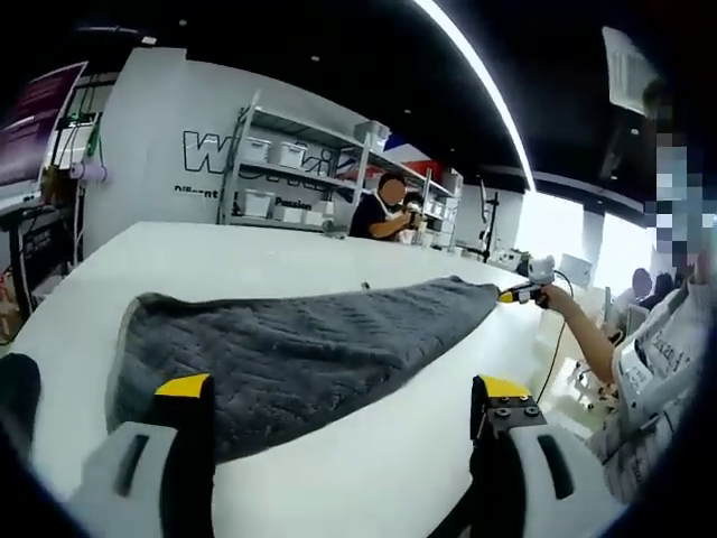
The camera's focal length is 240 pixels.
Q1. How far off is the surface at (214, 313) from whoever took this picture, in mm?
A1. 202

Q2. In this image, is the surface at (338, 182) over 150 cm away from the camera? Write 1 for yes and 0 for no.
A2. 1

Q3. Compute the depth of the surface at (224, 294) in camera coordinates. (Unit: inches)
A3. 11.4

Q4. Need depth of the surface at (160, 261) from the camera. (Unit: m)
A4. 0.342

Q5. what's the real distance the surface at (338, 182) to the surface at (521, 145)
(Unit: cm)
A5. 283.4

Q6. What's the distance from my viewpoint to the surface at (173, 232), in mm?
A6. 613

